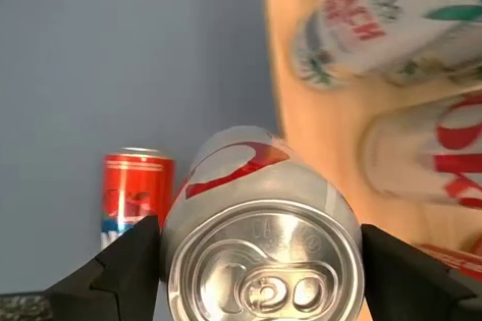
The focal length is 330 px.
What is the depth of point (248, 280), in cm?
8.5
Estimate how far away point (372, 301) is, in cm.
9.6
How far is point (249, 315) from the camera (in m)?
0.086
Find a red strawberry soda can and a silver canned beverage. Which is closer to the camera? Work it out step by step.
Red strawberry soda can: at (140, 169), depth ≈ 27.9 cm
Silver canned beverage: at (262, 239), depth ≈ 8.4 cm
Comparison: 8.4 < 27.9
Answer: silver canned beverage
